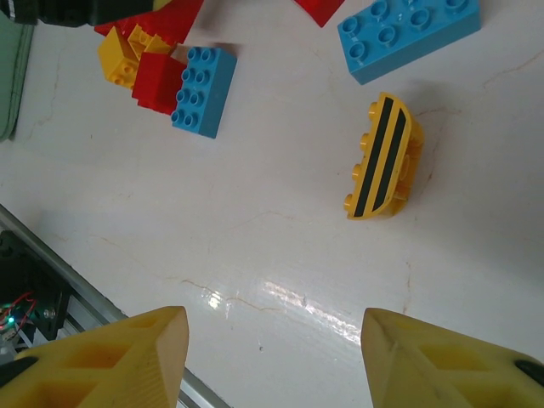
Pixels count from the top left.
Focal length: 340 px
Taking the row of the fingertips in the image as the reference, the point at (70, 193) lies above it.
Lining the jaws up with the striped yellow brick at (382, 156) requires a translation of 5 centimeters right and 2 centimeters up.
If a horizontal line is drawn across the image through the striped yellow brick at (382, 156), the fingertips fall below it.
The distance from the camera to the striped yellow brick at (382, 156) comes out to 16 centimeters.
